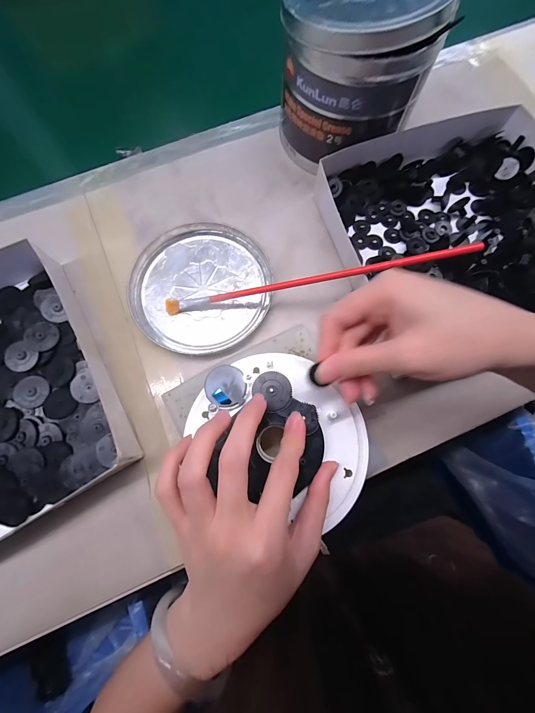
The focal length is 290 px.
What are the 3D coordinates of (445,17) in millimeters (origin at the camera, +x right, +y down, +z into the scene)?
(122, -232, 199)

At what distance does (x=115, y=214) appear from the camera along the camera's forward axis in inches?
11.47

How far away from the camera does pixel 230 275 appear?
27.6 centimetres

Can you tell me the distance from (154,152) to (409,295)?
0.314 m

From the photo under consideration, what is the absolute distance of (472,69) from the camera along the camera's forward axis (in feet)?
1.120

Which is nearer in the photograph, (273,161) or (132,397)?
(132,397)

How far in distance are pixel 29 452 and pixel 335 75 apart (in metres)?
0.377

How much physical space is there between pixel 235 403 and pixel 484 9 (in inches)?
88.83

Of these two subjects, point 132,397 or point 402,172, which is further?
point 402,172

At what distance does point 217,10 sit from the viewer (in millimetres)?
584

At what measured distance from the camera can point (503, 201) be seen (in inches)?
10.83

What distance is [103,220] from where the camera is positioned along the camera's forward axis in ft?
0.948

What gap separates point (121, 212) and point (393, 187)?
0.895 ft

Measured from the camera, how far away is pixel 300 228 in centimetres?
28.5

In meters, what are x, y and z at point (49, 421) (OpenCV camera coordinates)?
(-0.177, 0.053, 0.235)

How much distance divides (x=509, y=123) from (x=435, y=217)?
4.41 inches

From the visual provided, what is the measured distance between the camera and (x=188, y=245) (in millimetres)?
283

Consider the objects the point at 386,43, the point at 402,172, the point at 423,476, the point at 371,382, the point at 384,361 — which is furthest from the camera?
the point at 423,476

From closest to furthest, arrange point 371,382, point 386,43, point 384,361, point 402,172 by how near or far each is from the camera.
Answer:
point 384,361 → point 371,382 → point 386,43 → point 402,172

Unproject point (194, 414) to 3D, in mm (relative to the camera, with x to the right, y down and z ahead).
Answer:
(-52, 41, 206)

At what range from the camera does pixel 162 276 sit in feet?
0.902

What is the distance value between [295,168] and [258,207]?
0.196 ft

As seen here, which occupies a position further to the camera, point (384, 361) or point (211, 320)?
point (211, 320)
